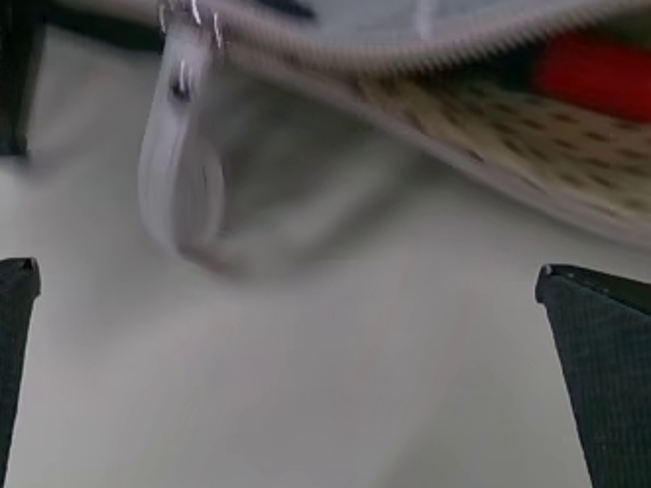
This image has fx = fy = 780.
Which of the spot at (473, 22) and the spot at (50, 172) is at the front, depth-wise?
the spot at (473, 22)
The spot at (24, 174) closer than 40 centimetres to the lens? Answer yes or no.
yes
Can you tell how far the spot at (201, 8) is from the camera? [centimetres] Roughly is fine.
16 centimetres
which is deeper the spot at (614, 378) or the spot at (380, 121)
the spot at (380, 121)
What's the depth to the spot at (144, 0)? [centimetres] Roughly is fine.
16 centimetres
